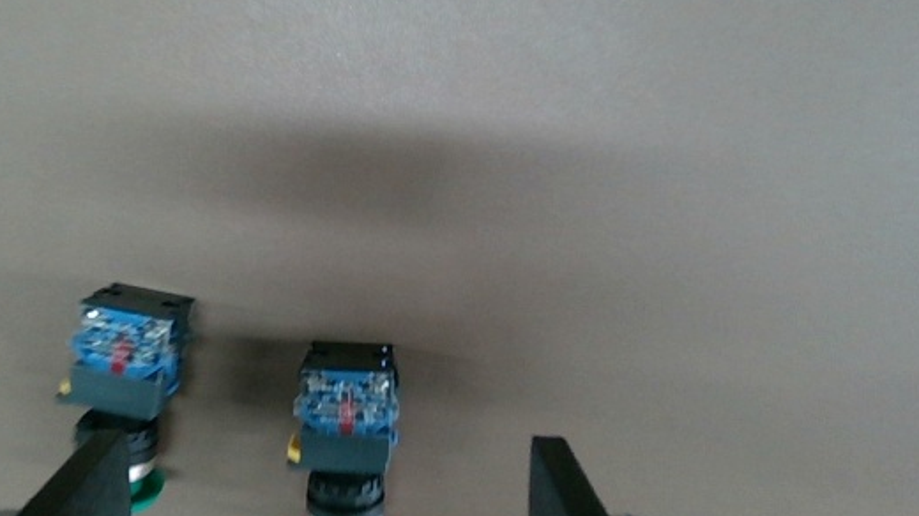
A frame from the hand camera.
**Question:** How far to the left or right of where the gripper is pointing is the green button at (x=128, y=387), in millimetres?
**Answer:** Should be 77 millimetres to the left.

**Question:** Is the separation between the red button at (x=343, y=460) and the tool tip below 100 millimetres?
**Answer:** Yes

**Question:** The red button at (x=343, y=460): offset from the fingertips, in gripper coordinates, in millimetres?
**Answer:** Move the gripper 2 millimetres to the left, 40 millimetres down and 74 millimetres forward.

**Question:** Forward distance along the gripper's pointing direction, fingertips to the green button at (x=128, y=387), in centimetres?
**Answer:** 7.6 centimetres.

